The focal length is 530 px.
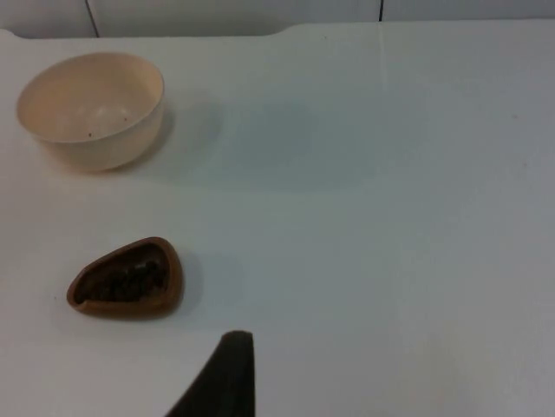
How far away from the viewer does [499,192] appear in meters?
0.510

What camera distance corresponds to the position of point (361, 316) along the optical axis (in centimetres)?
43.3

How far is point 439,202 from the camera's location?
0.507 meters

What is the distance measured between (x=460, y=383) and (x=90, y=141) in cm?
37.6

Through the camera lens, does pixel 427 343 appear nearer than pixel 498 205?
Yes

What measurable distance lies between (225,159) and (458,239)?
24.8 cm

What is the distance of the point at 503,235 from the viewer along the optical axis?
18.78 inches

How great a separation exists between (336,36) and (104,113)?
315mm

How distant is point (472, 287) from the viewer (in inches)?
17.49

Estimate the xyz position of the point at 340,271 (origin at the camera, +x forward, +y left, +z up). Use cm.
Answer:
(46.2, -5.6, -4.2)

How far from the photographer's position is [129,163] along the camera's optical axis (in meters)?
0.566

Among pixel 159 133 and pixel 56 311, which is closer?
pixel 56 311

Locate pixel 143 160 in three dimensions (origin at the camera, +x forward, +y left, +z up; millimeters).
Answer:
(568, 142, 68)

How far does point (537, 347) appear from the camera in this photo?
1.338ft

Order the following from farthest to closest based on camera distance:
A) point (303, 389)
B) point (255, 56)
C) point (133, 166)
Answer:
1. point (255, 56)
2. point (133, 166)
3. point (303, 389)

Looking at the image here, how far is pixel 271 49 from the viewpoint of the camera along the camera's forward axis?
2.265ft

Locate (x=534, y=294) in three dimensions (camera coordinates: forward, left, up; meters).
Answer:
(0.438, -0.212, -0.058)

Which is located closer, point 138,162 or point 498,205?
point 498,205

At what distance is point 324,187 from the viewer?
1.733 ft

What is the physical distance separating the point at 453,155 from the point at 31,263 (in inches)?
16.64

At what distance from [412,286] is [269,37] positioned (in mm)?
417

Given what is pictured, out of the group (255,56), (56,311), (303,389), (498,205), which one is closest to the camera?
(303,389)

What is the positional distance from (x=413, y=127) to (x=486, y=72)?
0.136m
